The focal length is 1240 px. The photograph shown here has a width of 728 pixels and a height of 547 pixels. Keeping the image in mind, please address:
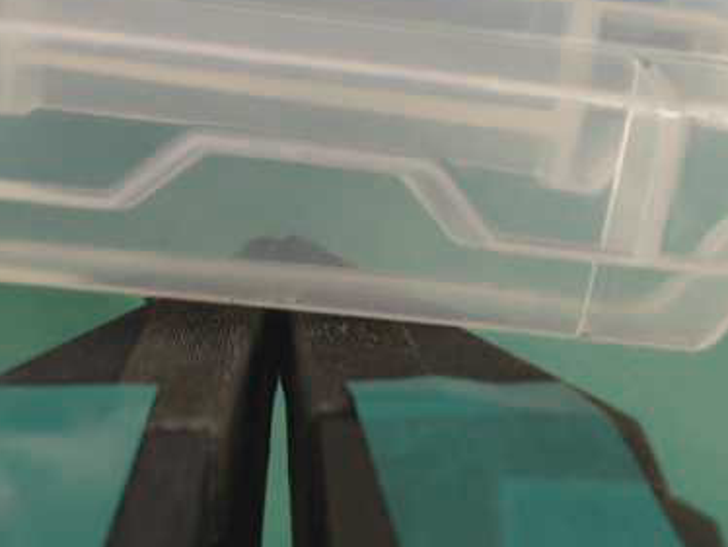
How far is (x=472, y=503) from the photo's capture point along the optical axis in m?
0.077

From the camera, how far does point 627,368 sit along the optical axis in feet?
1.112

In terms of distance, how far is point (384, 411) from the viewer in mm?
90

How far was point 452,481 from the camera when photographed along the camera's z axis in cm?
8.0

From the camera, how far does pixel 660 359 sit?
1.110 feet

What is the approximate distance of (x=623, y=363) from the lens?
1.110ft
